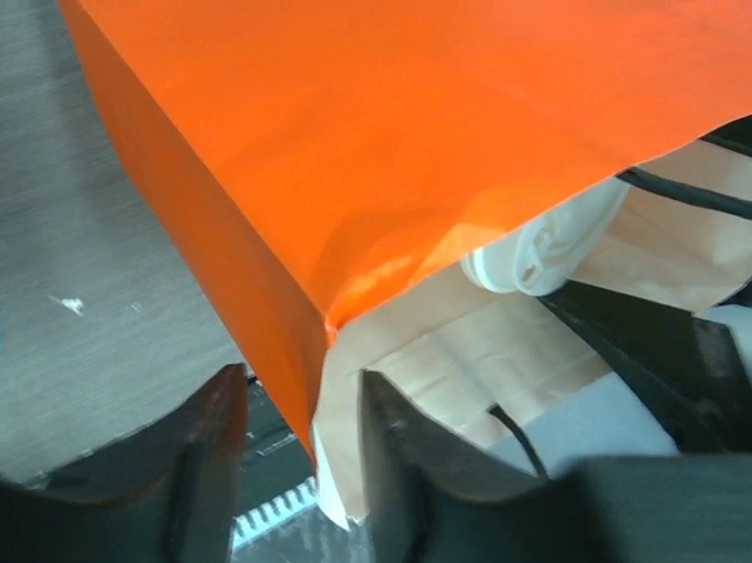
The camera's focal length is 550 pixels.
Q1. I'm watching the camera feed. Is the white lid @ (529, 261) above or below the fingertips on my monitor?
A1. above

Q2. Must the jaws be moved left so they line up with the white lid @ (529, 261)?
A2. no

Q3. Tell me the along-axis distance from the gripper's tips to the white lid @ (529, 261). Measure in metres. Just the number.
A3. 0.068

